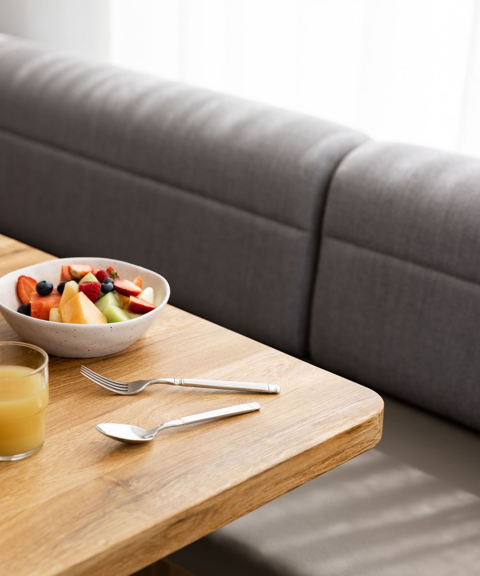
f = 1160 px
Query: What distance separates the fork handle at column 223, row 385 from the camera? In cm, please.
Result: approx. 108.6 centimetres
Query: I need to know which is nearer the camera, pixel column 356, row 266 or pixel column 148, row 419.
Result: pixel column 148, row 419
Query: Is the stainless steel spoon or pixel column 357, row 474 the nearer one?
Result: the stainless steel spoon
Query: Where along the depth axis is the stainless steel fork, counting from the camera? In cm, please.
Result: approx. 108.9 centimetres
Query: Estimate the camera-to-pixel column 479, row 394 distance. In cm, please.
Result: approx. 141.2 centimetres
